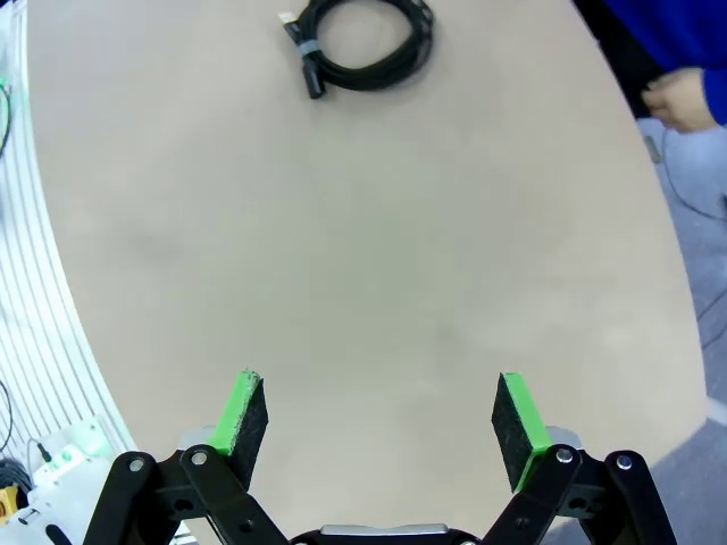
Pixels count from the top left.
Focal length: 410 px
(1) Quick sanity check: the spot at pixel column 603, row 438 more than 800 millimetres out from the camera? Return a boolean.
Solution: false
(2) What distance separates the spot at pixel column 92, row 152 from the camera?
Solution: 332 millimetres
(3) From where this photo was taken, how far away is the spot at pixel column 667, row 472?
Solution: 1305 millimetres
(4) The spot at pixel column 402, row 425 is how far from the camera?
Solution: 352 millimetres
(5) Depth reading at the spot at pixel column 458, row 186?
Solution: 341 millimetres
(6) Give me the depth of the spot at pixel column 113, row 293.
Solution: 340 millimetres
(7) How far is the spot at pixel column 114, row 55 from me, looking through this camera?
Solution: 326 millimetres
